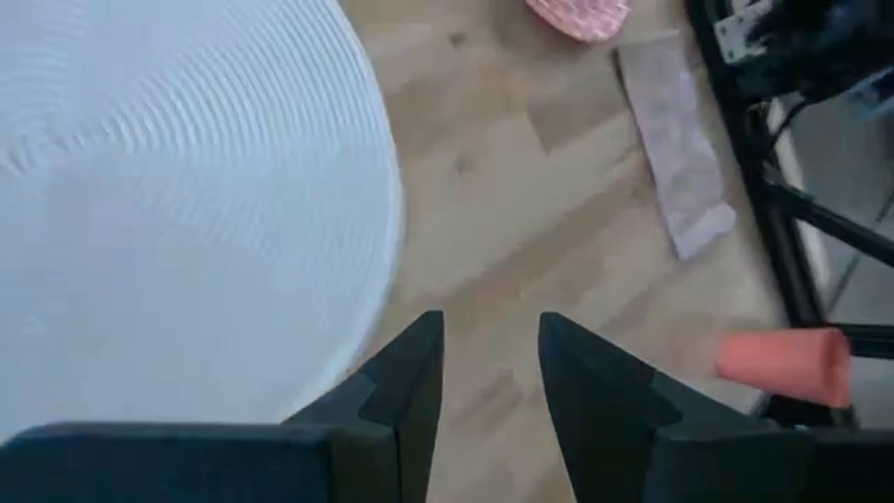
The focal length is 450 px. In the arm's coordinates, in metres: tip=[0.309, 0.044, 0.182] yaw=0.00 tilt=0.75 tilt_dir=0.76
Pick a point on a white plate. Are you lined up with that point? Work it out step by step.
White plate: pixel (203, 203)
Going straight down, the gripper lands at: (287, 325)
Gap right in the picture: about -0.050 m
Gap up in the picture: about 0.067 m
Picture right, in the arm's axes = (cos(yaw), sin(yaw)) = (cos(0.00), sin(0.00)) = (1.000, 0.000)
Picture up, in the arm's axes = (-sin(yaw), cos(yaw)) = (0.000, 1.000)
Move = gap right * picture right + gap up * picture up = -0.050 * (1.000, 0.000) + 0.067 * (0.000, 1.000) = (-0.050, 0.067) m
Goal = tip + move = (0.309, 0.044) + (-0.050, 0.067) = (0.259, 0.111) m
Distance to move = sqrt((-0.050)^2 + 0.067^2) = 0.084 m
Lined up (within 0.02 m)? 0.084 >= 0.02, so no
